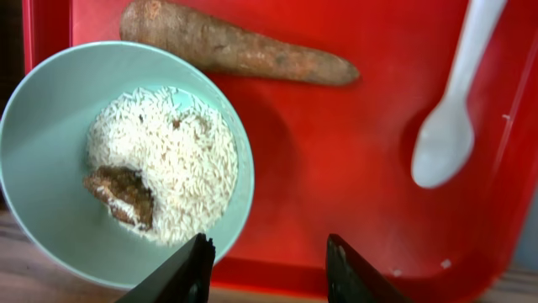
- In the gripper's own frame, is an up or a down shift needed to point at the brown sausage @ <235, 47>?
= up
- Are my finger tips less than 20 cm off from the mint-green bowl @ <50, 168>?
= yes
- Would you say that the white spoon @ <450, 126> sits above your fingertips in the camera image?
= yes
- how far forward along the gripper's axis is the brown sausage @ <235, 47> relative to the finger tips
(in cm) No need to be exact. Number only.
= 8
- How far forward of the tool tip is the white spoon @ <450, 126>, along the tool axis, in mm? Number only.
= 88
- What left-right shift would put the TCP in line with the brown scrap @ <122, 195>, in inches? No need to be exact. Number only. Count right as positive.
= -3
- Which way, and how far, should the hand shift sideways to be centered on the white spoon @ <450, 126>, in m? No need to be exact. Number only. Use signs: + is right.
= 0.11
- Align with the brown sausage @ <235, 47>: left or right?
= left
